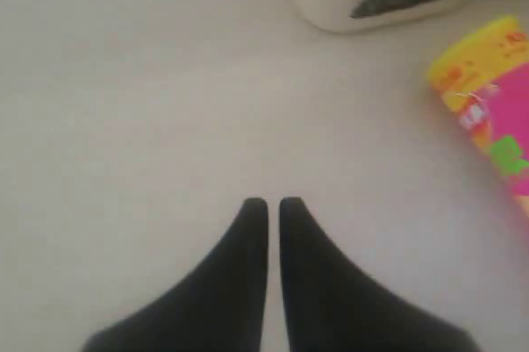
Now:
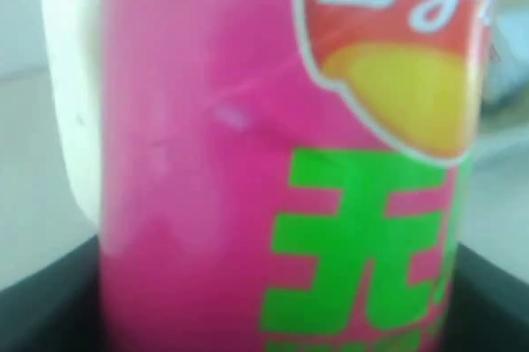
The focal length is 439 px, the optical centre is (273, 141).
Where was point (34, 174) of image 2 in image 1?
out of view
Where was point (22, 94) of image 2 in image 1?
out of view
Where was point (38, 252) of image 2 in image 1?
[177, 25]
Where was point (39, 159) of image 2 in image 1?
out of view
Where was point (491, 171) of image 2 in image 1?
out of view
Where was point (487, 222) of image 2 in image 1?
out of view
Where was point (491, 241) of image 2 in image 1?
out of view
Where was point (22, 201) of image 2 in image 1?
out of view
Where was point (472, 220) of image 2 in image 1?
out of view
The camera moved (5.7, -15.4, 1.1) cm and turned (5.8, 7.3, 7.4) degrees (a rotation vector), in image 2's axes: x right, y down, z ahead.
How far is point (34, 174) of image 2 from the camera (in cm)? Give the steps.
Match in image 1: out of view, so can't triangulate
Estimated depth ~ 43.8 cm
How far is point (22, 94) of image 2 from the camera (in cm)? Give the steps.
Match in image 1: out of view, so can't triangulate
Estimated depth ~ 47.6 cm
